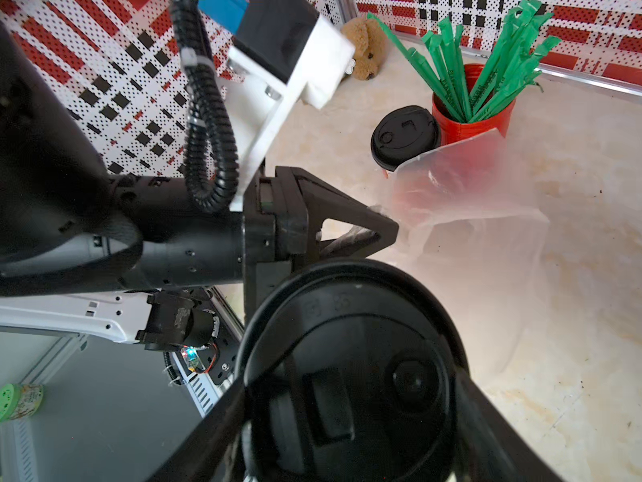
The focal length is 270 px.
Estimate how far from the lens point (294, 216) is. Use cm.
Its depth is about 12.6 cm.
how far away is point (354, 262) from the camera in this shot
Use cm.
It's about 10.0 cm away.
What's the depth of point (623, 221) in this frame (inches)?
That's 13.7 in.
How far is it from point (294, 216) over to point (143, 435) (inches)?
Straight line: 24.0 in.
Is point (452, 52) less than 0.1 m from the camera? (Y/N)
N.
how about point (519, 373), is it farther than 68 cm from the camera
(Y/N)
N.
